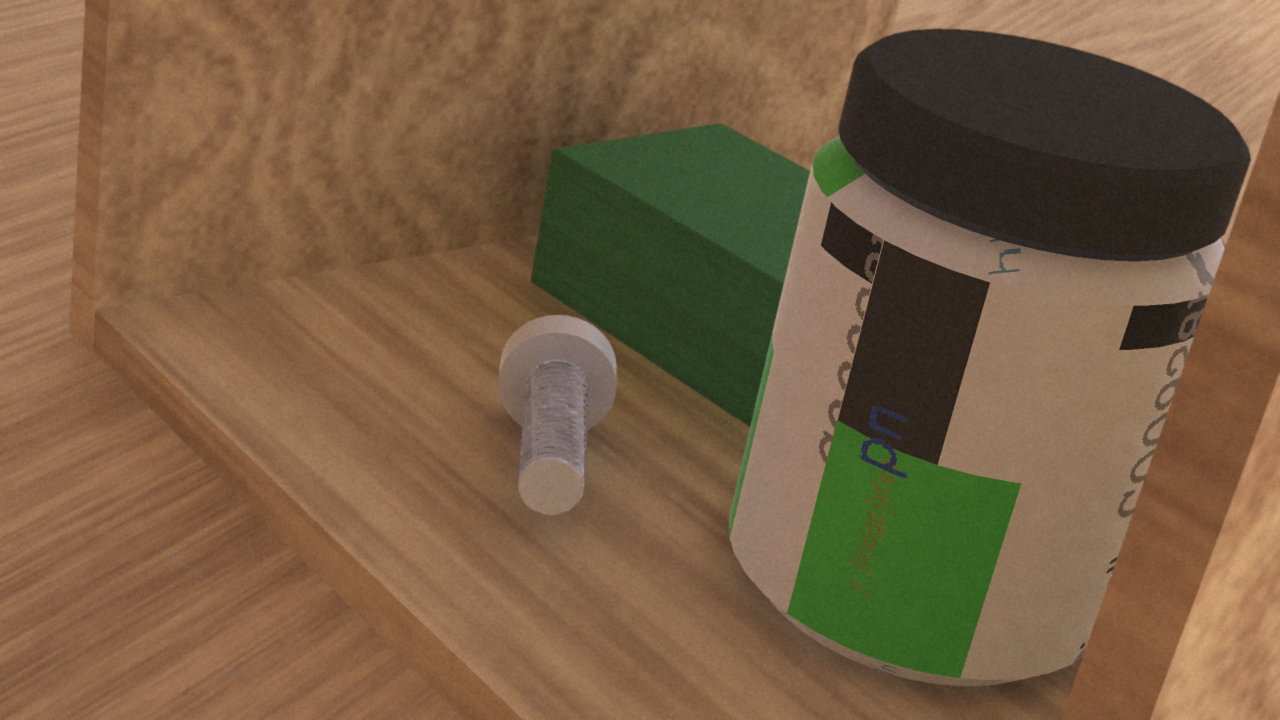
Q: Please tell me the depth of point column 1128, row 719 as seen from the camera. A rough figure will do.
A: About 21 cm.
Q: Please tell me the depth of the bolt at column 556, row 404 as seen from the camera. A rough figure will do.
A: About 35 cm.
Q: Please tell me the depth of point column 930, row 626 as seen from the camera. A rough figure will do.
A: About 31 cm.
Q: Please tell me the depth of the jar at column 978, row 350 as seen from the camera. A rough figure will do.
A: About 29 cm.
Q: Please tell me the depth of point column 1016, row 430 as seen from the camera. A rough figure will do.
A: About 29 cm.
